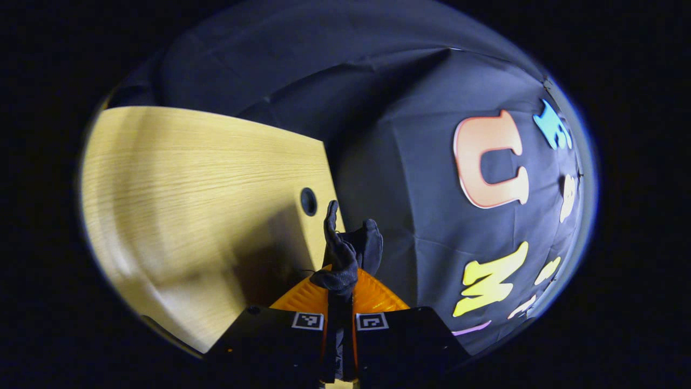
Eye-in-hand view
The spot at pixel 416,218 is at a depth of 38.9 cm.
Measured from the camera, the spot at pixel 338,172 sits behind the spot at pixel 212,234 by 31.0 cm.
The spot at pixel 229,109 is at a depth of 38.5 cm.
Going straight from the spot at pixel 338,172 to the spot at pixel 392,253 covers 27.7 cm.
